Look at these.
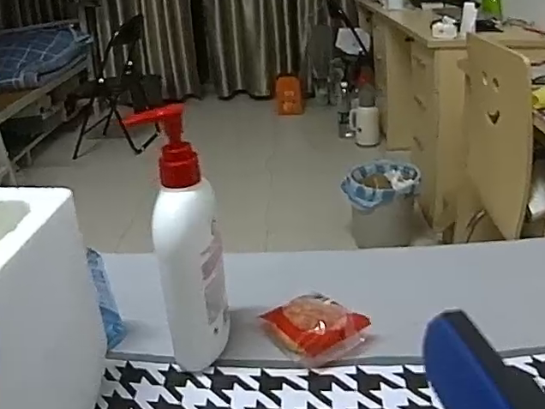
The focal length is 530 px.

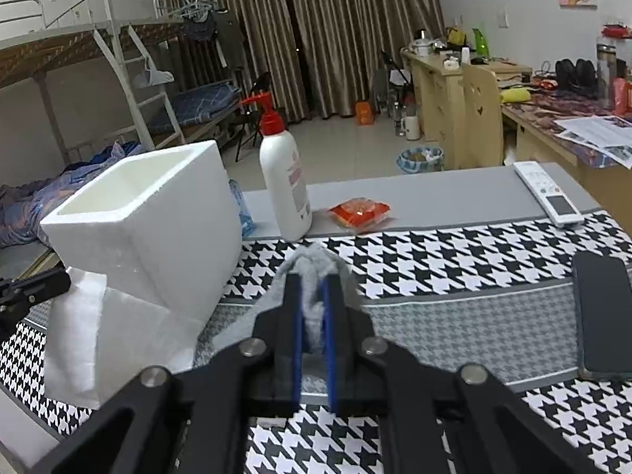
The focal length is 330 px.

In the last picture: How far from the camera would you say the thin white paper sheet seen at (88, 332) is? 183mm
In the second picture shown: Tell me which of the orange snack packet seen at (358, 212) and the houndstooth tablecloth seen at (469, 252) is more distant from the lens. The orange snack packet
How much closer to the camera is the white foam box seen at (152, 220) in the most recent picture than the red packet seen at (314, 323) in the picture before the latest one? 123mm
